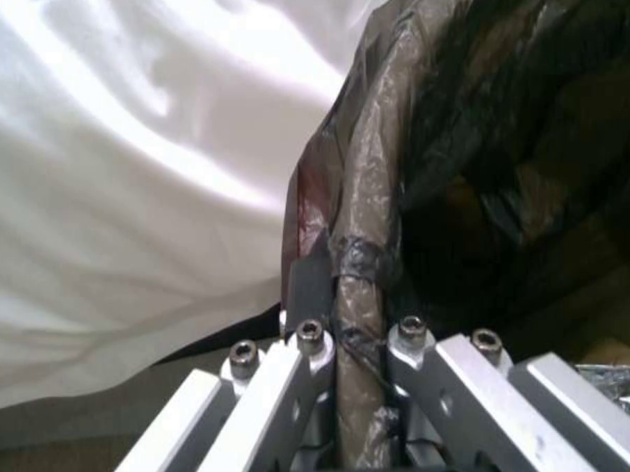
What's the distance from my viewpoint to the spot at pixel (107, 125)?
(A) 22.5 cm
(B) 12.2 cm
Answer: A
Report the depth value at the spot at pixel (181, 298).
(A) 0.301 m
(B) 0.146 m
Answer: A
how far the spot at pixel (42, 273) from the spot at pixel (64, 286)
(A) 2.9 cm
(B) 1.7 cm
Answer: B
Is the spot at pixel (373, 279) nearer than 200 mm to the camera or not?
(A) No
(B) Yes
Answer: B
